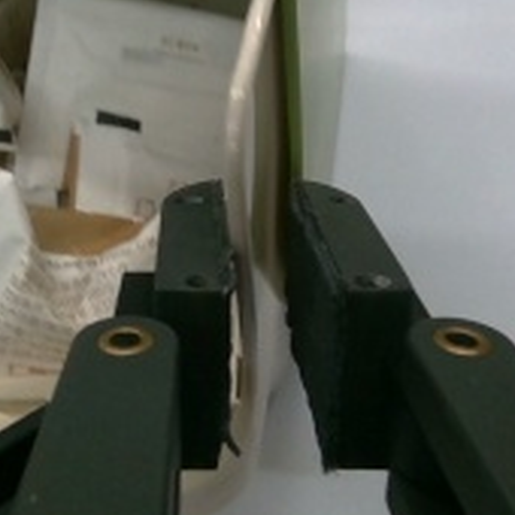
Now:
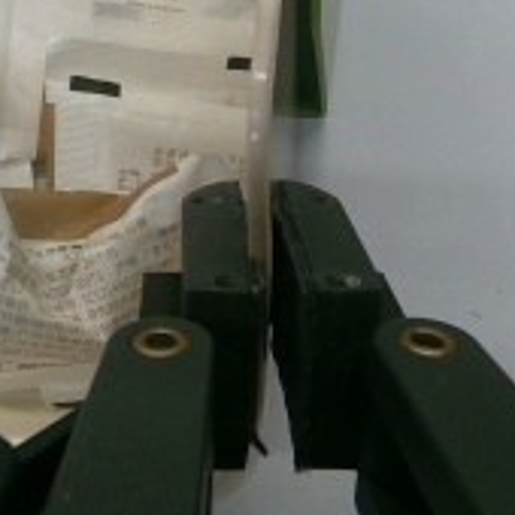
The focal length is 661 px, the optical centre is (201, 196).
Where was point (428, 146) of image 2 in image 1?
hidden
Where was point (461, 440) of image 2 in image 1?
on the gripper
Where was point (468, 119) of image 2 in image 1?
[479, 315]
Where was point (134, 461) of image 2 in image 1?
on the gripper
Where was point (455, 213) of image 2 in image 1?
hidden
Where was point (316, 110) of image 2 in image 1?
hidden
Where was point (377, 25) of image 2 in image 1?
[376, 194]
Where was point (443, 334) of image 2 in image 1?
on the gripper
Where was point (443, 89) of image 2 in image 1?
[451, 275]
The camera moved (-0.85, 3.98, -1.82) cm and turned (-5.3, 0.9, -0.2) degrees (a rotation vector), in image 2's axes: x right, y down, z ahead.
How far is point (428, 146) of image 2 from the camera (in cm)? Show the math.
Same point in image 1: hidden, so can't triangulate
Depth ≈ 19.9 cm
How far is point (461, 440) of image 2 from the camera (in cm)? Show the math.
Same point in image 1: it moves with the camera, so can't triangulate
Depth ≈ 5.6 cm
